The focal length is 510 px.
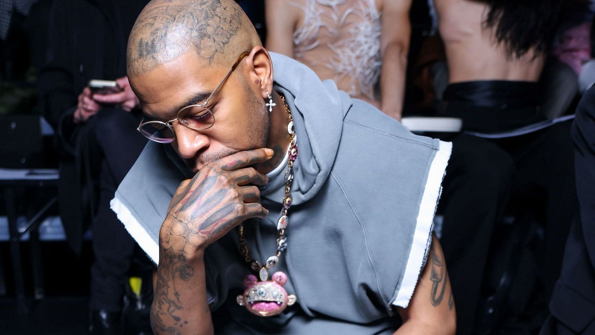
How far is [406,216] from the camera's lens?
1.09m

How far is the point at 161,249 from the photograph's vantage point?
1.03m

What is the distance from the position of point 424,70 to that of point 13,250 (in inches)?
85.3

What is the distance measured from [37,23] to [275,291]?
2.60 metres

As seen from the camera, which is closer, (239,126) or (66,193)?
(239,126)

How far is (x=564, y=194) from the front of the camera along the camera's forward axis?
1863mm

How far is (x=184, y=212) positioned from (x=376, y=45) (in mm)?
1547

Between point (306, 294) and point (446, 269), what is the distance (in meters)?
0.34

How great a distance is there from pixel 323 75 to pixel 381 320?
1.28 metres

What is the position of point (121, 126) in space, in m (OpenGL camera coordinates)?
(-0.65, 0.15, -1.87)

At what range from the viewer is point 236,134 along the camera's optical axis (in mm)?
1020

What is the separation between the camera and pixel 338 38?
7.39 ft

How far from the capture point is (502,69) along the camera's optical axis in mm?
2240

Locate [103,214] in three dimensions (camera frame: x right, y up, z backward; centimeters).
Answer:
(-71, -17, -186)

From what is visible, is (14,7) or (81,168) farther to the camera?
(14,7)

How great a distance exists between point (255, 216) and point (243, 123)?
7.5 inches

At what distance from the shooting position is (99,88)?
1.93 m

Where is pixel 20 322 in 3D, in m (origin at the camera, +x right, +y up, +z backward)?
(-1.21, -0.68, -2.21)

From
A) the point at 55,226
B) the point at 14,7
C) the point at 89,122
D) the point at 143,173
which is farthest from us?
the point at 14,7

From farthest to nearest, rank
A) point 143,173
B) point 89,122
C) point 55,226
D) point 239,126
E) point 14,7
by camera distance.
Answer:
1. point 14,7
2. point 55,226
3. point 89,122
4. point 143,173
5. point 239,126

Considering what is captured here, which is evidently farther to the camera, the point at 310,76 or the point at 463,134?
the point at 463,134

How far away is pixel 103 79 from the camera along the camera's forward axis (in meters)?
2.18

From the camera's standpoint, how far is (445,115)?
2.29 meters
